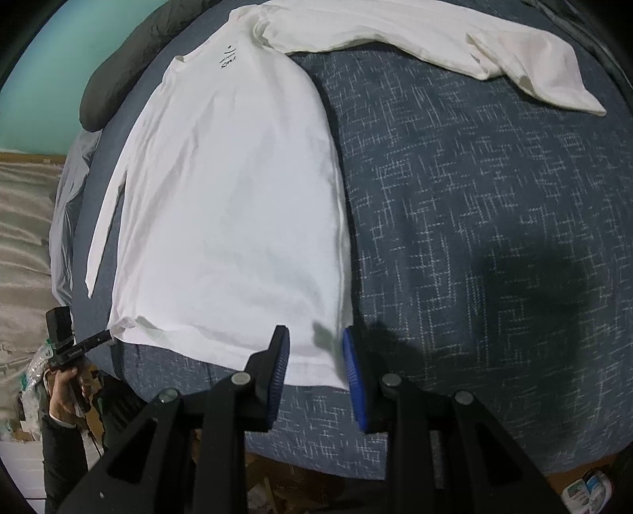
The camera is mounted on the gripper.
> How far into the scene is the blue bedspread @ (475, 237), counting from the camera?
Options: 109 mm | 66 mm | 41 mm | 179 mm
109 mm
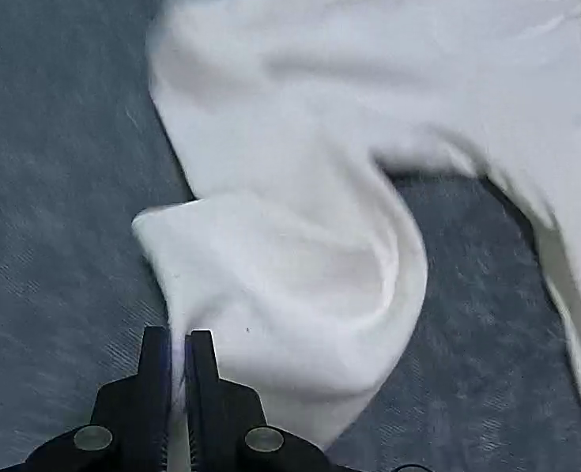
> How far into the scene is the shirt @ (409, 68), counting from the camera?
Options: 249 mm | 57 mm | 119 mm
249 mm
